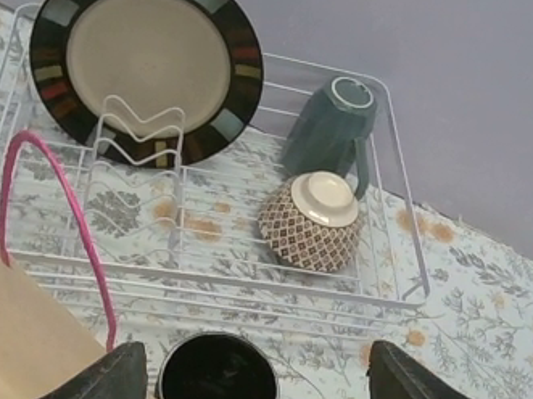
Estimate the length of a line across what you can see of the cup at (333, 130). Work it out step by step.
Actual size ≈ 8.2 cm
Opposite edges: (297, 117), (366, 142)
Size in pixels = √((366 - 297)² + (142 - 117)²) = 73 px
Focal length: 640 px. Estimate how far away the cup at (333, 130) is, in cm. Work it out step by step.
Depth = focal length · actual size / size in pixels = 640 · 8.2 / 73 = 71.9 cm
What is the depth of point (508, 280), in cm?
75.7
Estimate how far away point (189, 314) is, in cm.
61.9
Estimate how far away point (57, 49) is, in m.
0.60
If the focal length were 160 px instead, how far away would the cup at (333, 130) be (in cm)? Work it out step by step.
Depth = focal length · actual size / size in pixels = 160 · 8.2 / 73 = 18.0 cm
